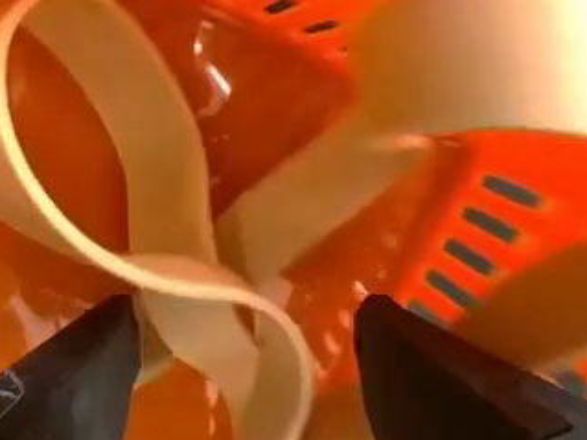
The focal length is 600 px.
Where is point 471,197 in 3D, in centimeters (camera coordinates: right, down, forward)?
(4.1, -0.5, 14.7)

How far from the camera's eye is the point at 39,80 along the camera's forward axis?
124 mm

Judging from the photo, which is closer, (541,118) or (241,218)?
(541,118)

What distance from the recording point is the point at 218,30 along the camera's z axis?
12.8 cm

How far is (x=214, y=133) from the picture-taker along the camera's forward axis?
0.13 metres

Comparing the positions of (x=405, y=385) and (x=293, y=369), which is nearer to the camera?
(x=405, y=385)

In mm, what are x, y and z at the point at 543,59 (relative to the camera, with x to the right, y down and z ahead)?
(29, -19, 77)

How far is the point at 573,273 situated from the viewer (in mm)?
95

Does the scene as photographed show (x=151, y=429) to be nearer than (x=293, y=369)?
No

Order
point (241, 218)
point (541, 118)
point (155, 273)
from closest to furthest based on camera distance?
point (541, 118) < point (155, 273) < point (241, 218)

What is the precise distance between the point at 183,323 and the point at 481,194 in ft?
0.25

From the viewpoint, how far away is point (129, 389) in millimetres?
94

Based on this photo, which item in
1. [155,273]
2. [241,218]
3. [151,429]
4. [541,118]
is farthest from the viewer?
[151,429]

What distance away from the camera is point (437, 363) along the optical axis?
82 mm

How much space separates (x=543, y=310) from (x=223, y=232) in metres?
0.06

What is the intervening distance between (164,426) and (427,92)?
0.11 meters

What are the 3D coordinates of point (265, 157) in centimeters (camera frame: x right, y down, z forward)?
(-0.7, -1.4, 13.7)

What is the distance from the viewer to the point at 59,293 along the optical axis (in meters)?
0.14

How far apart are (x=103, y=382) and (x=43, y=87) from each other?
7.5cm

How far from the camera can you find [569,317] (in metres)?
0.09

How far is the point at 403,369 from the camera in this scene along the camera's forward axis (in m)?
0.09
